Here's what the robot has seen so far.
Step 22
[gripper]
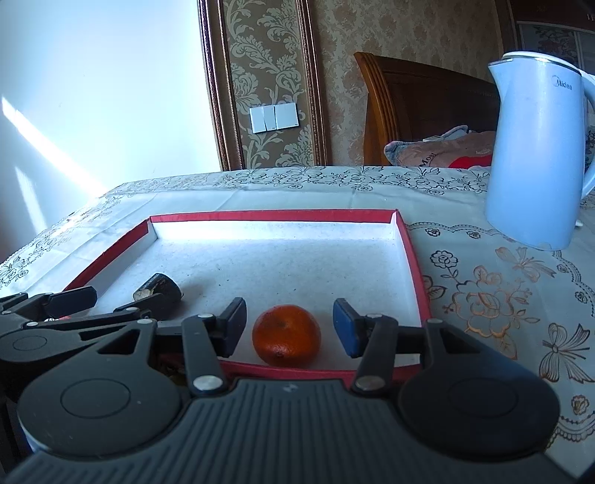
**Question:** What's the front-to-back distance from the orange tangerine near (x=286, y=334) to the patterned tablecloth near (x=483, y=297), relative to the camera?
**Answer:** The gap is 0.035 meters.

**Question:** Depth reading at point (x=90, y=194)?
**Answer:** 0.787 meters from the camera.

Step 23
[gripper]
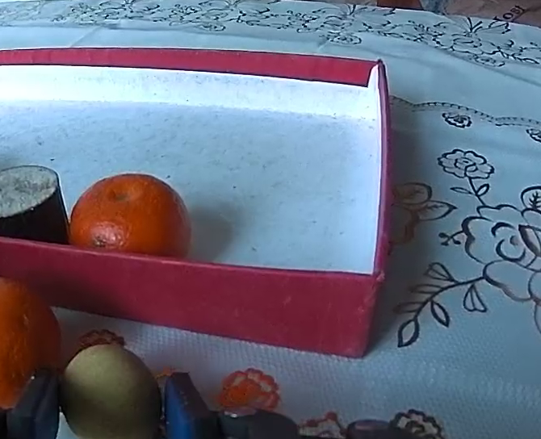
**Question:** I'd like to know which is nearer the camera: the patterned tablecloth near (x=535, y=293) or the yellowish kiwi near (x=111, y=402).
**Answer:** The yellowish kiwi is nearer the lens.

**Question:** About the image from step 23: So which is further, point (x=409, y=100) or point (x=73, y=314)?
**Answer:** Point (x=409, y=100) is the farther one.

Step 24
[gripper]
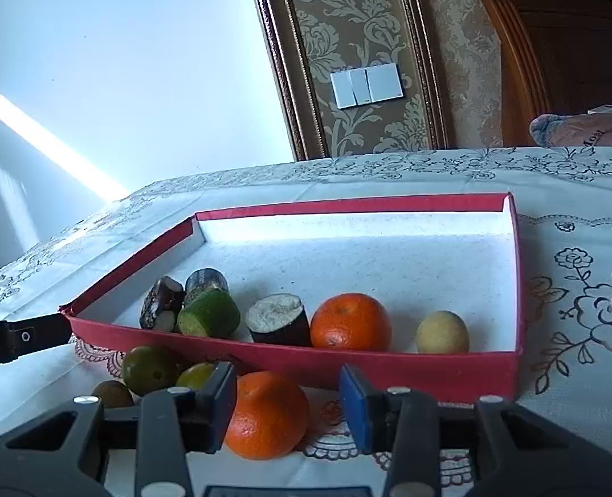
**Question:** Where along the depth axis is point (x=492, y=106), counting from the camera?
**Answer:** That's 1.130 meters.

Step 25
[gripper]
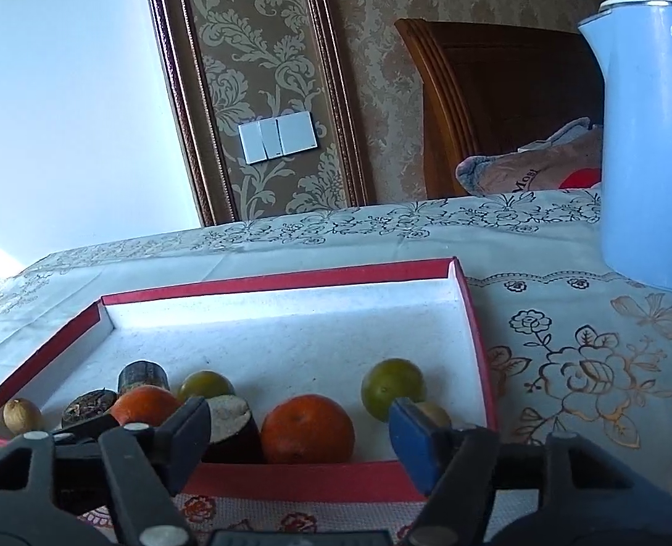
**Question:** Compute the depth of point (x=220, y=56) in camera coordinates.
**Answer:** About 0.891 meters from the camera.

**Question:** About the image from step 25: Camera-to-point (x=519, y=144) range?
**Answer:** Close to 1.266 meters.

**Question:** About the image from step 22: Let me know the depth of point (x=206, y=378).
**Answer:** Close to 0.058 meters.

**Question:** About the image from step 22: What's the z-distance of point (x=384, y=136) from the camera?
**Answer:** Around 1.041 meters.

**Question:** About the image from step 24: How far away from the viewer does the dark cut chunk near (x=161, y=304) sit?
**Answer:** Roughly 0.282 meters from the viewpoint.

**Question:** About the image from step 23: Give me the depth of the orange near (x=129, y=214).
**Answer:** About 0.201 meters.

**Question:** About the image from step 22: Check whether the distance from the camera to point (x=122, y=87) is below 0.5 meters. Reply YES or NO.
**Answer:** NO

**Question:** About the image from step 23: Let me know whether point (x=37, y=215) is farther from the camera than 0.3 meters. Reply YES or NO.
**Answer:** NO

